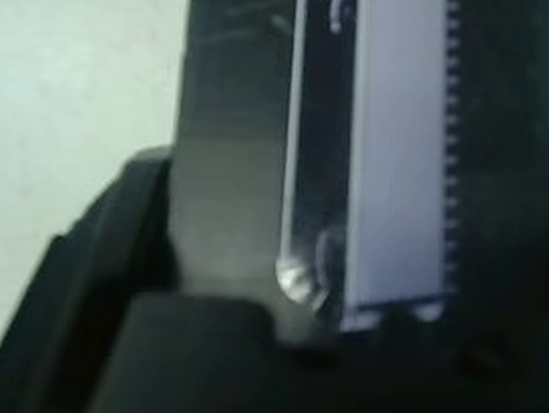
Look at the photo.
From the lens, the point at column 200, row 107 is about 9 cm away.
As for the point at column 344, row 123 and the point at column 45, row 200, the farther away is the point at column 45, row 200.
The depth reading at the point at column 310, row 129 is 9 cm.
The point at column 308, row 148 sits 9 cm from the camera.
